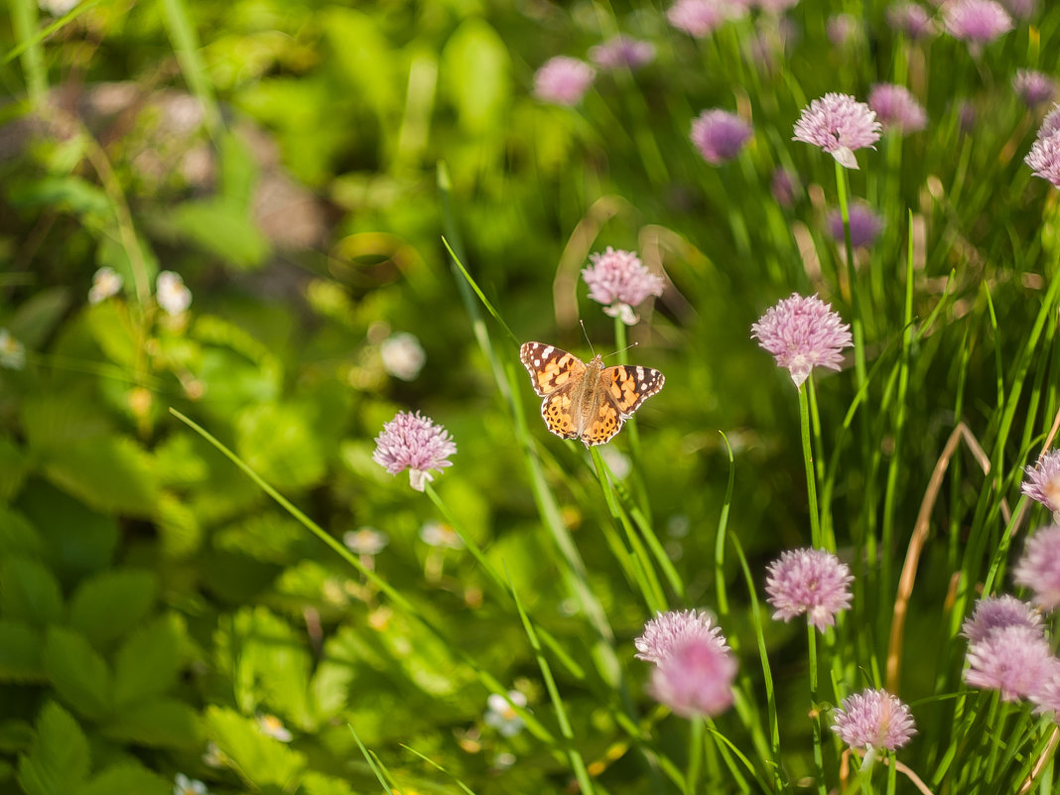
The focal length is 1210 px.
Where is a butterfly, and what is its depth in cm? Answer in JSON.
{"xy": [587, 391], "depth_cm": 53.3}
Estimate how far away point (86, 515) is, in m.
0.643
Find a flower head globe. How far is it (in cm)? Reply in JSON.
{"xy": [803, 335], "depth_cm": 42.4}
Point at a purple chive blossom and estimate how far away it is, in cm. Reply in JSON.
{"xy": [676, 634], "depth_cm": 40.3}
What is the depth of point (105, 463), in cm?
63.5
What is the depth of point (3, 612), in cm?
56.7
